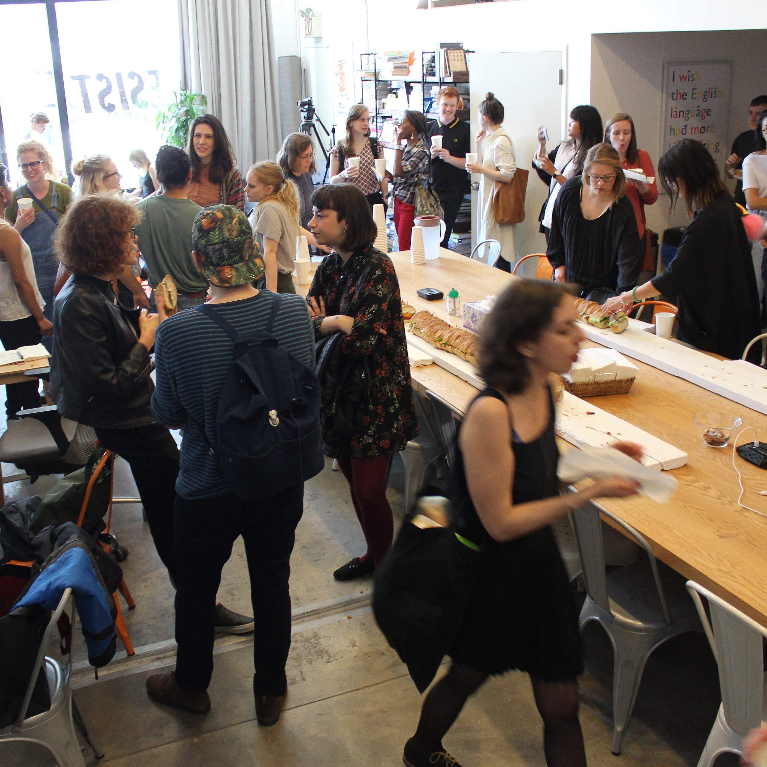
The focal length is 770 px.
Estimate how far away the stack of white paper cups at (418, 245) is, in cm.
494.5
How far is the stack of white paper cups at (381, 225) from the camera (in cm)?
505.5
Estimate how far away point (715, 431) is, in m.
2.402
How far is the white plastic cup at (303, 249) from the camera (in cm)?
467.2
